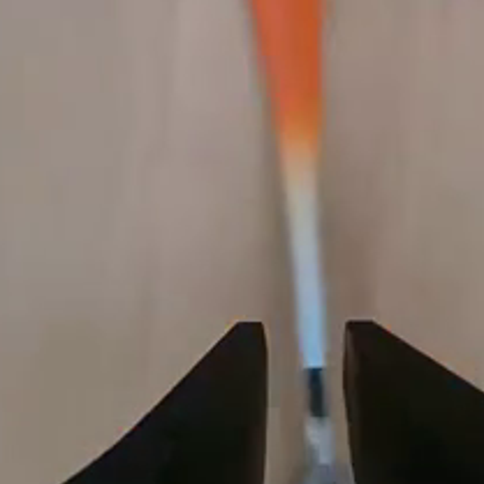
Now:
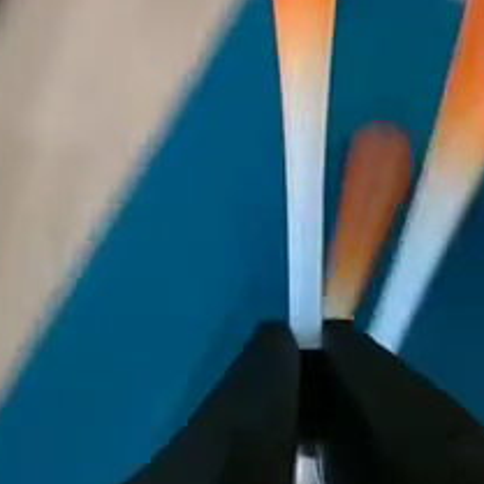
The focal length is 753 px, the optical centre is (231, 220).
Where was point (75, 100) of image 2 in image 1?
out of view
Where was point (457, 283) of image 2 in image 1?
out of view
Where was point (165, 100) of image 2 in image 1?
out of view
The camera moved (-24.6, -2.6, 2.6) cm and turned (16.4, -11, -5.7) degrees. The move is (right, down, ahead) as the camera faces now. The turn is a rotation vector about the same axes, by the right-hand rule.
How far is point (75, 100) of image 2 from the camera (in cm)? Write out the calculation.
Same point in image 1: out of view, so can't triangulate
Depth ≈ 24.7 cm
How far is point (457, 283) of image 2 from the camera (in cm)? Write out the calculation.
Same point in image 1: out of view, so can't triangulate
Depth ≈ 19.7 cm
